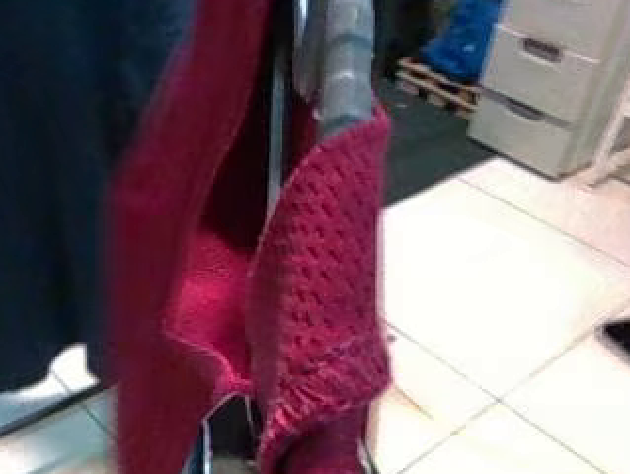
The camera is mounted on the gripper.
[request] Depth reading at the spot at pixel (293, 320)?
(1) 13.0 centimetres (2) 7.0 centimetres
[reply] 2
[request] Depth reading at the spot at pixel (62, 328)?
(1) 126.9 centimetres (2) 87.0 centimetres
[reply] 2
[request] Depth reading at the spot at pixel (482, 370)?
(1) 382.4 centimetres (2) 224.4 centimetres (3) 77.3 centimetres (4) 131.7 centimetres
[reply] 4
